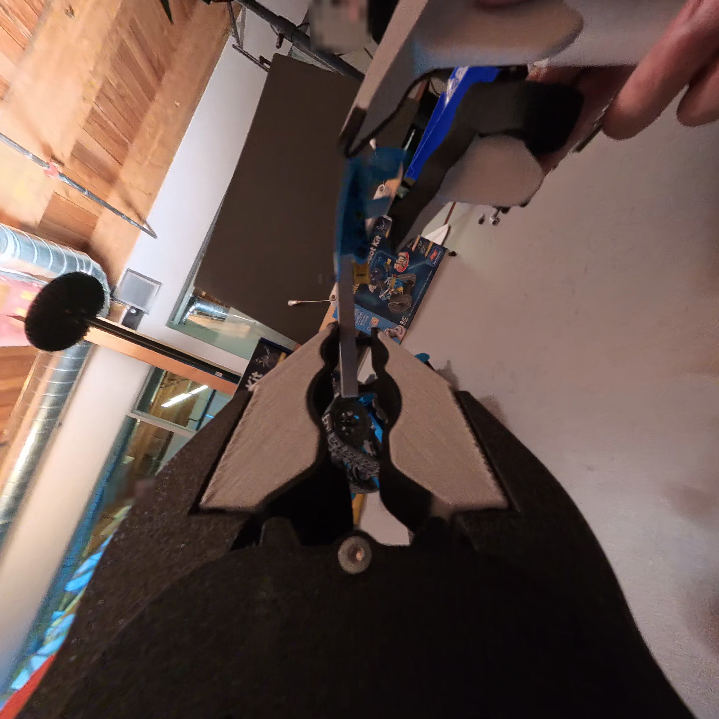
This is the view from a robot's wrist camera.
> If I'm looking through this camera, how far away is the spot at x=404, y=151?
It's roughly 4.6 inches from the lens.
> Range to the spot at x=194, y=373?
Somewhere near 99.1 inches.
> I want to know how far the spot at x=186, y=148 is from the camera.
Around 138.8 inches.
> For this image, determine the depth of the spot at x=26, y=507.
The camera is 134.2 inches from the spot at x=26, y=507.
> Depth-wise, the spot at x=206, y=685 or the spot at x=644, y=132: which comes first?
The spot at x=206, y=685 is nearer the lens.
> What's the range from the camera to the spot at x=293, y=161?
Estimated at 21.1 inches.
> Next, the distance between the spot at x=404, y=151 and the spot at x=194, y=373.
roughly 109.5 inches
